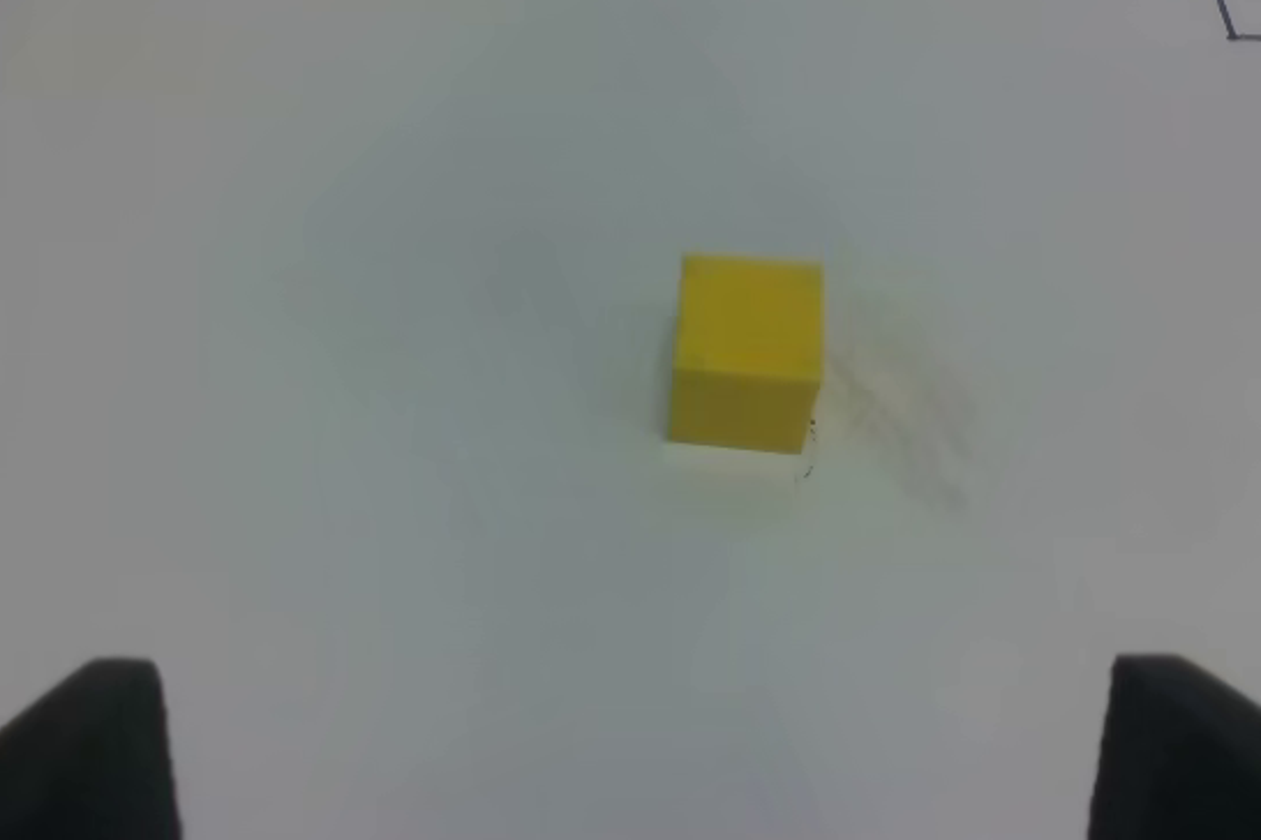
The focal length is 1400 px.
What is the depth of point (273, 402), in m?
0.416
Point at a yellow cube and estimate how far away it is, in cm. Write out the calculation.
Pixel: (749, 331)
Edges: (740, 446), (758, 258)
Span in pixels = sqrt((758 - 740)^2 + (446 - 258)^2) = 189 px
True span ≈ 5.5 cm
Distance = focal length * true span / span in pixels = 1400 * 5.5 / 189 = 40.7 cm
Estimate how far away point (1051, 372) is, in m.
0.430
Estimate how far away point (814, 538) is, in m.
0.397
